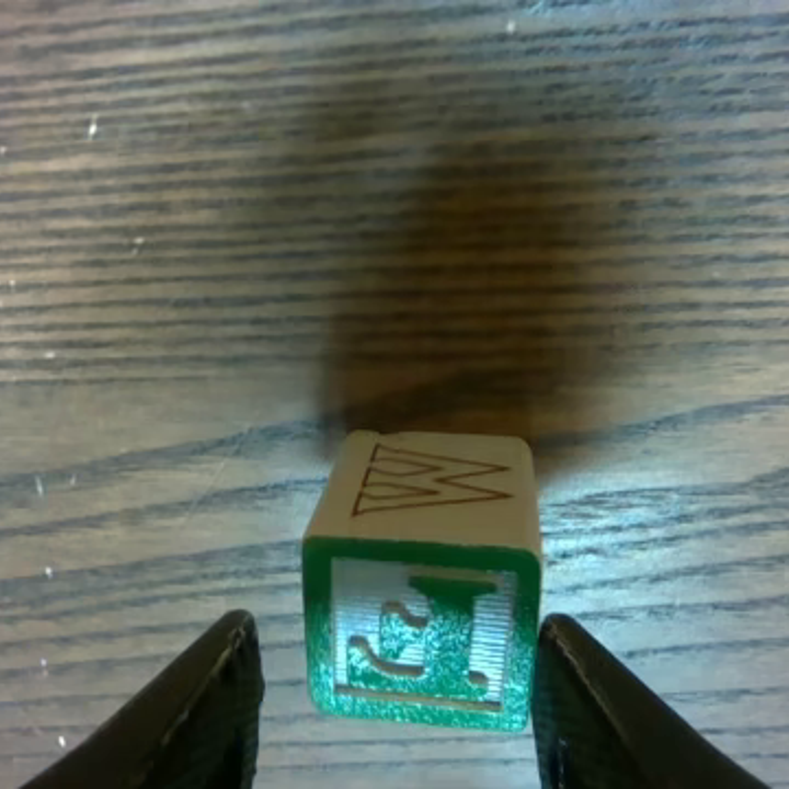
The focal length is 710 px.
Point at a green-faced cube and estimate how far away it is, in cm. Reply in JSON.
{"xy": [421, 549], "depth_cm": 8.7}
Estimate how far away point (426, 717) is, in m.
0.094
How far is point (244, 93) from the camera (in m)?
0.098
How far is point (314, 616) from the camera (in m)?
0.092
